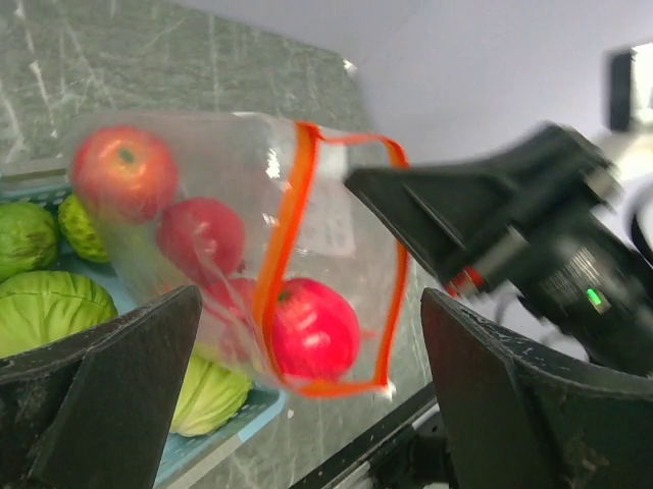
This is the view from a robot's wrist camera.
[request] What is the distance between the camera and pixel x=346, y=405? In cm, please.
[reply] approx. 55.3 cm
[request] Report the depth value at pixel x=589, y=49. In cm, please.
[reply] approx. 62.2 cm
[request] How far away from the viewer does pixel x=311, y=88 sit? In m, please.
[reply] approx. 0.776 m
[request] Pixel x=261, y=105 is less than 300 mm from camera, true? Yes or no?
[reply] no
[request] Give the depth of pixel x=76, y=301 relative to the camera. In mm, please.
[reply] approx. 304 mm
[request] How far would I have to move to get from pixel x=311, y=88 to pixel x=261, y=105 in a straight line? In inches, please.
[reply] approx. 6.2 in
